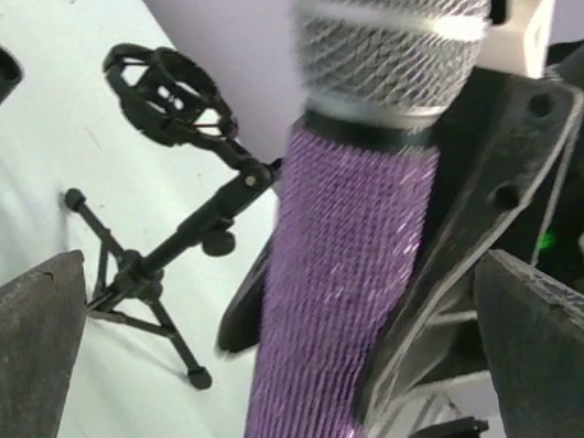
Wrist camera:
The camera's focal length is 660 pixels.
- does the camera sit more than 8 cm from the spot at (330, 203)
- Yes.
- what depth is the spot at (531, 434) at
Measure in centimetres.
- Roughly 11.9 cm.
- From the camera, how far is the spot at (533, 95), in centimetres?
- The depth is 21.1 cm.
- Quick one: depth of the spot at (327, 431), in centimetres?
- The camera is 18.1 cm from the spot at (327, 431).
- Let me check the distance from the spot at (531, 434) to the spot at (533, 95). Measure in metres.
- Estimated: 0.127 m.
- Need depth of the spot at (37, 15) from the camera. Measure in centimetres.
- Looks like 66.7 cm.
